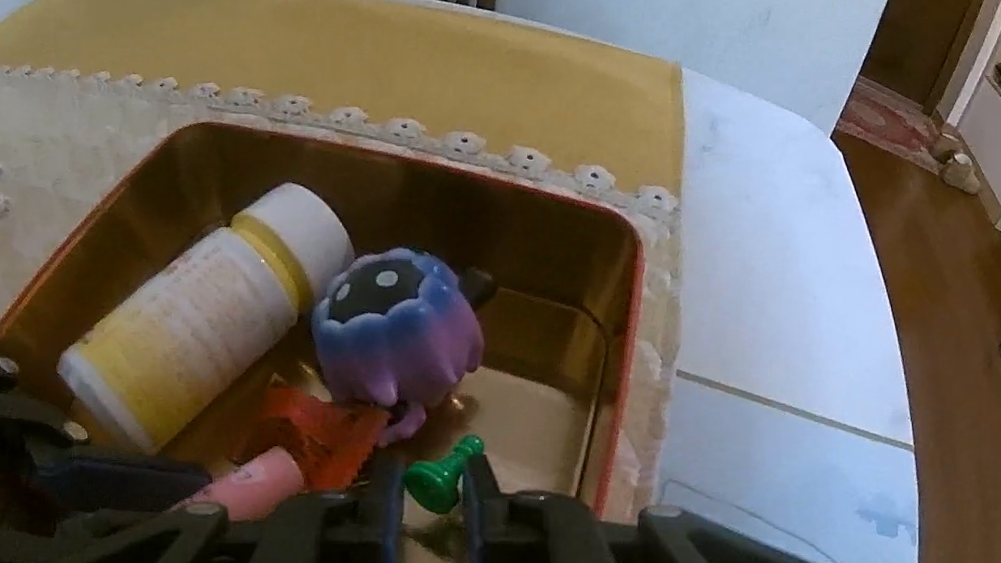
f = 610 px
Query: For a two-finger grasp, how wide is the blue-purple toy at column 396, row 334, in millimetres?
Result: approx. 53 millimetres
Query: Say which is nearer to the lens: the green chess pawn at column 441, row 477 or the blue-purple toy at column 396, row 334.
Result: the green chess pawn
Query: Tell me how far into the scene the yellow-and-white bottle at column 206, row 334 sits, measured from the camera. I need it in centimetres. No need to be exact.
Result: approx. 18 centimetres
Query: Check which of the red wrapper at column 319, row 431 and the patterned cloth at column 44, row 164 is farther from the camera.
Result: the patterned cloth
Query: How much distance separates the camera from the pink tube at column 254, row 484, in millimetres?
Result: approx. 162 millimetres
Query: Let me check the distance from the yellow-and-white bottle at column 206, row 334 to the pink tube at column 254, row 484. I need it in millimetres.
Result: approx. 48 millimetres
